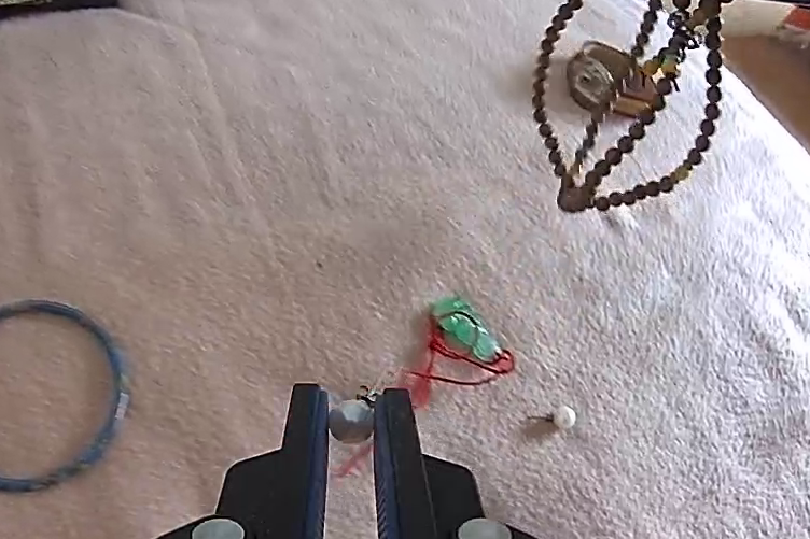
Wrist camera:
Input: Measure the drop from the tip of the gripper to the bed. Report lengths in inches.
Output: 3.4
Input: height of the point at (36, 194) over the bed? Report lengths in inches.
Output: 0.0
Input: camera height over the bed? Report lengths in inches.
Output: 8.1
